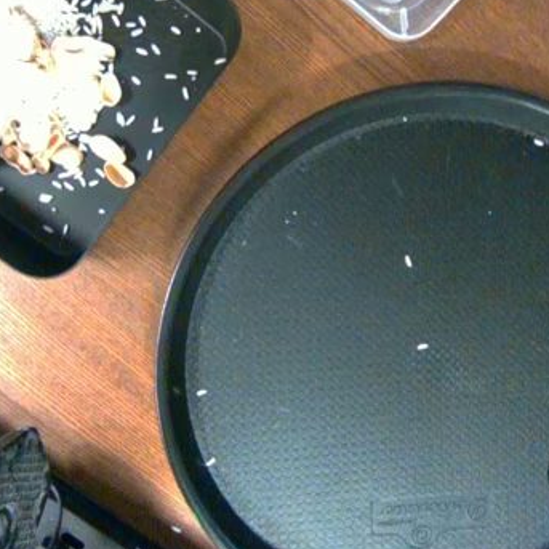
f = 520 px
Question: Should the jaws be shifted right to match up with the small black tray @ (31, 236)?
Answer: no

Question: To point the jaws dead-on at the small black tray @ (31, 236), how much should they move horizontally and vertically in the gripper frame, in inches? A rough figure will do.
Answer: 7 in to the left and 2 in down

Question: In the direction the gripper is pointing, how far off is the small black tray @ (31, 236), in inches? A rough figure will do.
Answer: approximately 9 in

